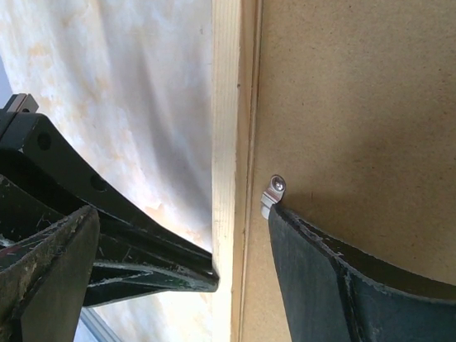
I need to center on the board @ (398,133). Shift left or right? right
